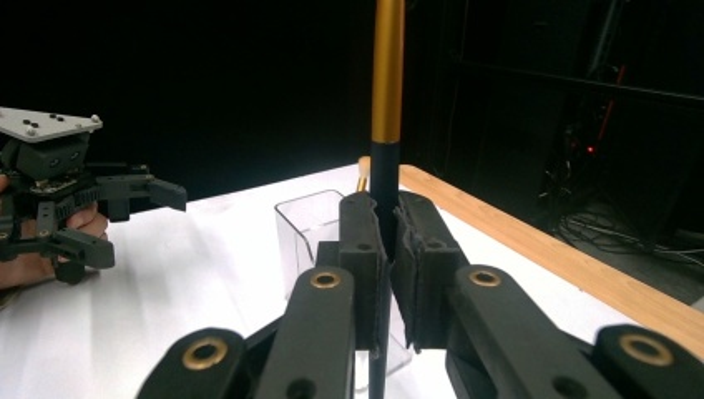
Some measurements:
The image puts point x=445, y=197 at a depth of 58.5cm.
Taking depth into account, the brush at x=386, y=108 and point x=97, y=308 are 37.4cm apart.
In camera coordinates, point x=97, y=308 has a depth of 33.5cm.
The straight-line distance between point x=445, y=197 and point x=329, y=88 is 68.4cm.
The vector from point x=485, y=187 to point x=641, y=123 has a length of 72.7cm.
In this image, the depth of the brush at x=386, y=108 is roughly 8.0cm.
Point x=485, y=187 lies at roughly 165.6cm from the camera.
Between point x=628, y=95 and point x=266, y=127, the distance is 95.8cm.
